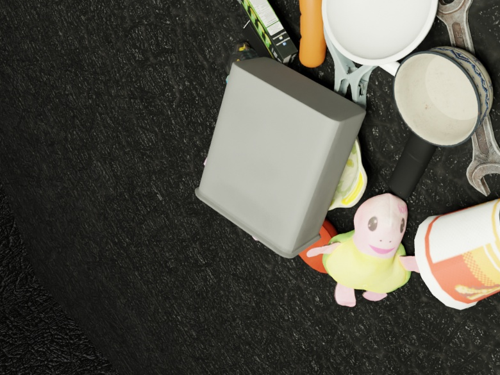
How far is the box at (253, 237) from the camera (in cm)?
117.7
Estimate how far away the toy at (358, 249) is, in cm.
91.5
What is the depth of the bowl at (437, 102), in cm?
68.1
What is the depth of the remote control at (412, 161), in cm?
81.2
